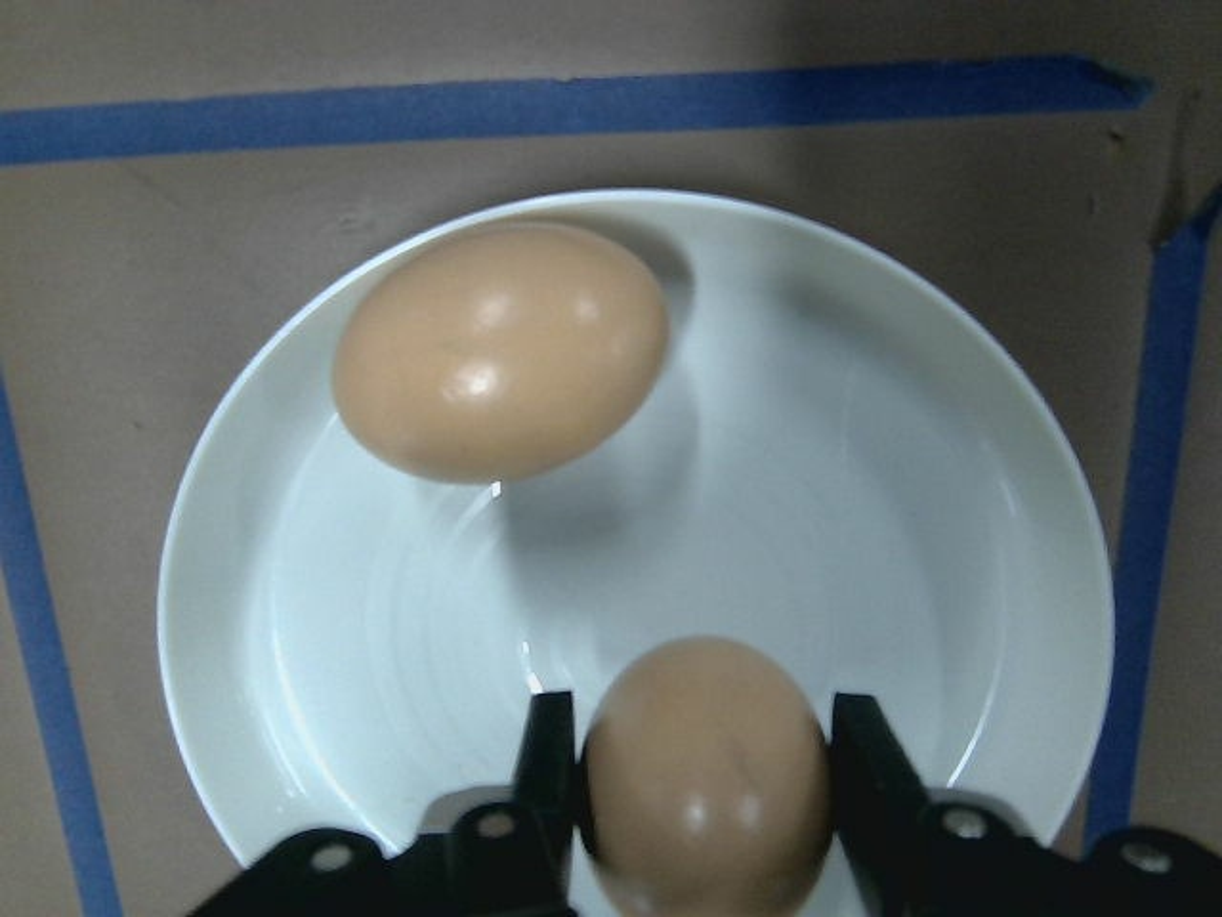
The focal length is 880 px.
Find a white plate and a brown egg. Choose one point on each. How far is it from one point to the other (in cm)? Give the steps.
White plate: at (842, 488), depth ≈ 17.6 cm
Brown egg: at (510, 344), depth ≈ 14.0 cm
Difference across the image ≈ 6.6 cm
Depth difference = 17.6 − 14.0 = 3.6 cm
Straight-line distance = √(difference across the image² + depth difference²) = √(6.6² + 3.6²) = 7.5 cm
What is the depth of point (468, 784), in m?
0.195
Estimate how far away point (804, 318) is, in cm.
16.4
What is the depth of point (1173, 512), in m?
0.179
